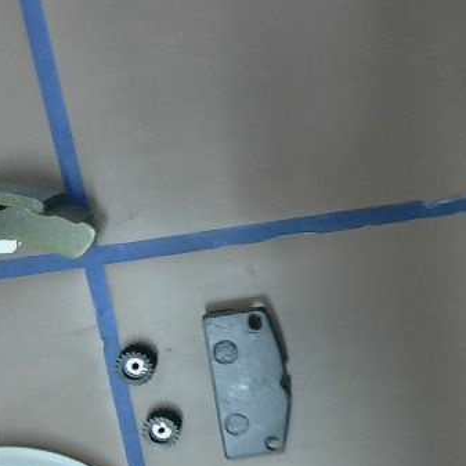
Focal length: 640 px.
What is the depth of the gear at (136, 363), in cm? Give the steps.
Physical span ≈ 2.2 cm
Opposite edges: (136, 343), (136, 383)
Span in the image = 383 - 343 = 40 px
Distance from the camera = focal length × physical span / span in the image = 640 × 2.2 / 40 = 35.2 cm
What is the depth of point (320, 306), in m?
0.348
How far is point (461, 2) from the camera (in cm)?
30.0
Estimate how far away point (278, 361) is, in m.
0.350
